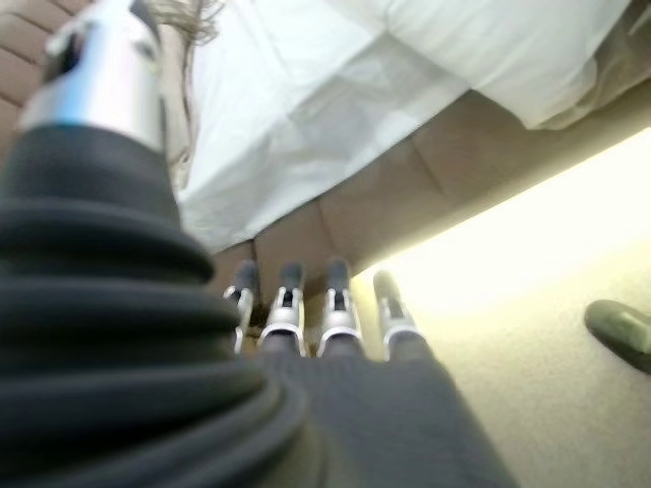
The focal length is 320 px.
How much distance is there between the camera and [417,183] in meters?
0.522

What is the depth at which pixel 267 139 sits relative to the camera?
0.566 meters

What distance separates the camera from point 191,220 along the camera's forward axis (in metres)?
0.682

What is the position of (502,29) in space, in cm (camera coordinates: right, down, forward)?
(21.0, -20.2, 34.3)

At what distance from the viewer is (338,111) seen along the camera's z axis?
531mm

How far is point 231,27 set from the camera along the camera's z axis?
803mm

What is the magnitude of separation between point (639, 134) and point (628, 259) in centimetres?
18.8

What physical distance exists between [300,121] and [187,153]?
11.10 inches

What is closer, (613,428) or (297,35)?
(613,428)

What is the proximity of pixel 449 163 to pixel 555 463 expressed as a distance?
0.444 m

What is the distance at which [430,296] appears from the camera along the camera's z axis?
2.060 feet

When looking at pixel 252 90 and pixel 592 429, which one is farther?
pixel 252 90

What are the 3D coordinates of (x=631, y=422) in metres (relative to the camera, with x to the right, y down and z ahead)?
(0.429, 0.261, 0.420)

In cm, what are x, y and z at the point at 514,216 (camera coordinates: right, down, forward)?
(35.8, -1.1, 54.9)

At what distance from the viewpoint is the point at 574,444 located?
442mm

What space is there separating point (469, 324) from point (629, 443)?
0.228 m

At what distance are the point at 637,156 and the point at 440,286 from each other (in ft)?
1.136

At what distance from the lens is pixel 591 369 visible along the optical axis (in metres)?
0.463

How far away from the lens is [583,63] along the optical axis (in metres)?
0.335

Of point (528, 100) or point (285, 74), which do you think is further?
point (285, 74)

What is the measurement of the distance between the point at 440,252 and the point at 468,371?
203mm
